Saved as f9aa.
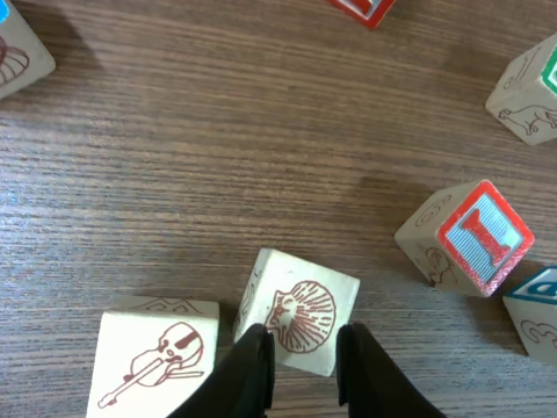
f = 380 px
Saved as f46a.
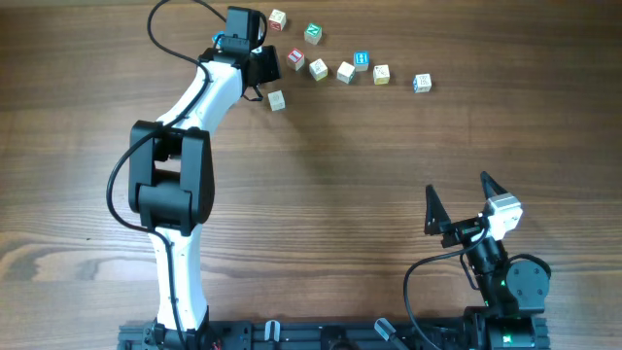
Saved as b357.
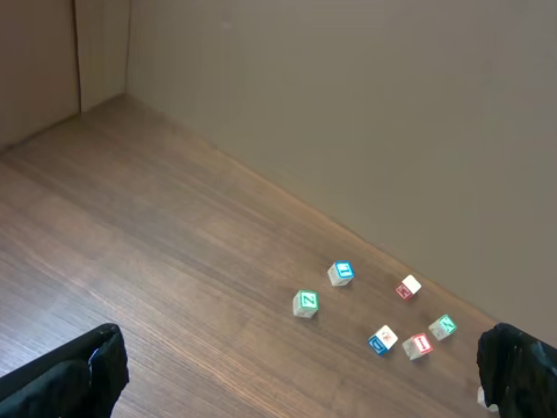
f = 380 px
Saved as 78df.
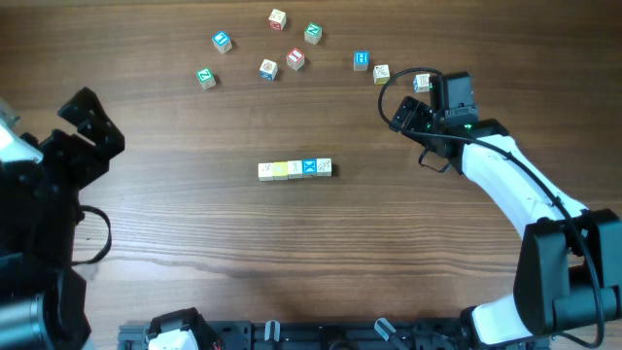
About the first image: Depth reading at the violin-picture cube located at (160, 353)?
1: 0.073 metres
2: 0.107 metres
2

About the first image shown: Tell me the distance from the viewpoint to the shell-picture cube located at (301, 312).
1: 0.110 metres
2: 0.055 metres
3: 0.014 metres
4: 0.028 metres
1

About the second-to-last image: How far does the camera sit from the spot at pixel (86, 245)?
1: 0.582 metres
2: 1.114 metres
1

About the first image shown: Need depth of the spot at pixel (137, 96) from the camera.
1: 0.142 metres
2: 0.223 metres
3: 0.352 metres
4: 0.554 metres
1

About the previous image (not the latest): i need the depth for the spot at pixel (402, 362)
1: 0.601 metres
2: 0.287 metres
1

